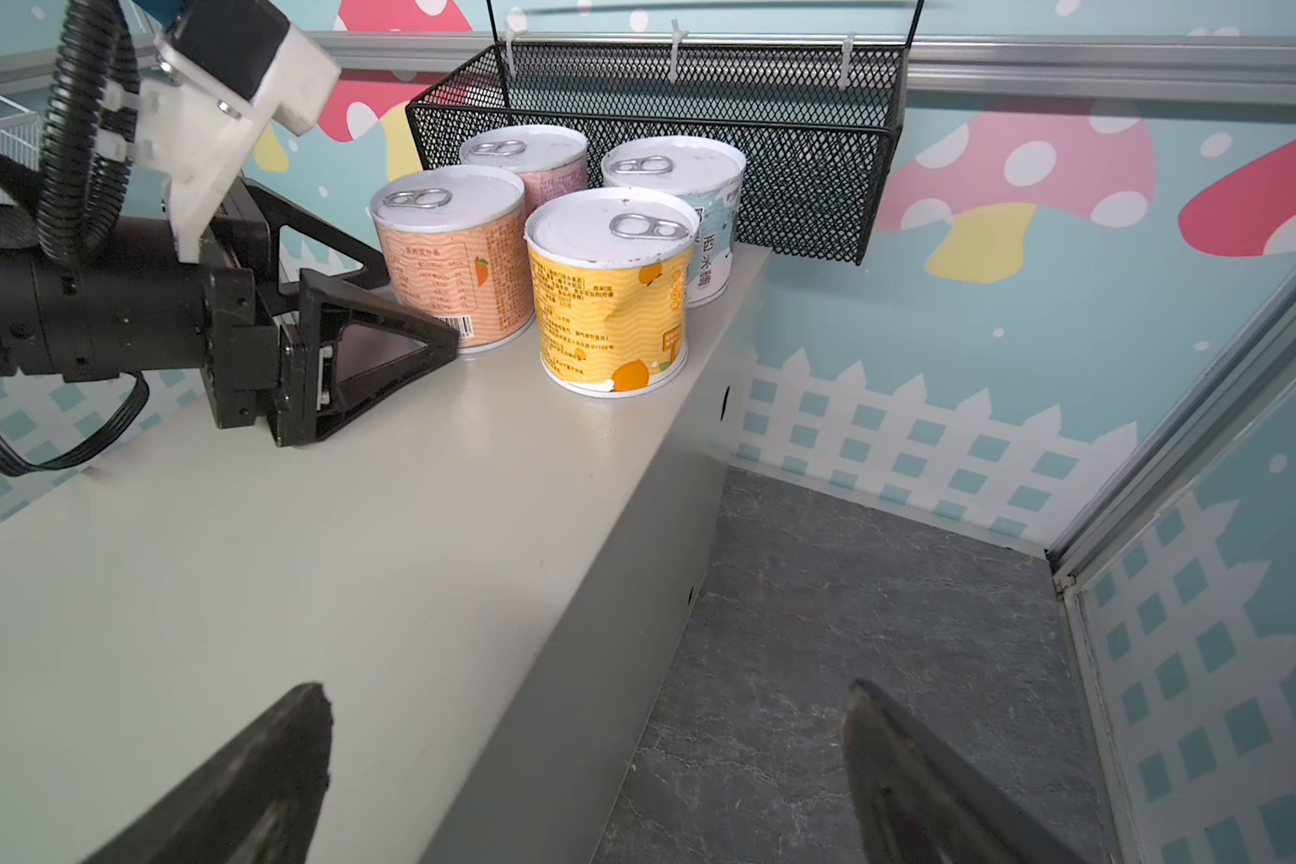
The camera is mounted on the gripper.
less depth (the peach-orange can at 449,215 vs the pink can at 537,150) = the peach-orange can
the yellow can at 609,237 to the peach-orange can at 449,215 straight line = 77mm
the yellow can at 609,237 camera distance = 219mm
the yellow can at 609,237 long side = 95mm
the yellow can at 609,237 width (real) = 64mm
